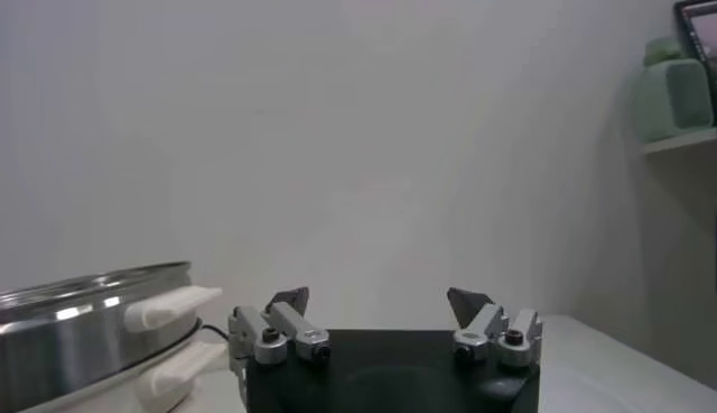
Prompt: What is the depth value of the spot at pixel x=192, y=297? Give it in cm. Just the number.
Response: 34.2

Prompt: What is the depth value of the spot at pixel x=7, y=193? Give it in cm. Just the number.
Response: 68.2

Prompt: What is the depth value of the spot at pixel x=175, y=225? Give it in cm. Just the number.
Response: 68.2

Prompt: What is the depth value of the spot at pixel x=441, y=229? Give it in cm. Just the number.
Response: 68.7

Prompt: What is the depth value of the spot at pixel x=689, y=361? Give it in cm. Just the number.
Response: 69.2

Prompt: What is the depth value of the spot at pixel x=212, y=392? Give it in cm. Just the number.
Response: 58.5

